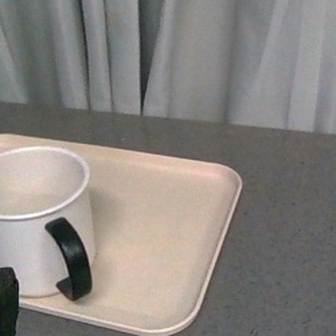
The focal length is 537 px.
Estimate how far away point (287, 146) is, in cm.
62.6
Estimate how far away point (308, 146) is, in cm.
62.3
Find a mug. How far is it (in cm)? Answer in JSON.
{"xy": [21, 219], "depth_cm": 37.5}
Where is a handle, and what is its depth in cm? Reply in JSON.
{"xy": [70, 259], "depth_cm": 36.8}
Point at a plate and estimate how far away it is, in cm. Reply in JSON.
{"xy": [169, 241], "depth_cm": 47.7}
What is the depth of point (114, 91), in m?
0.685
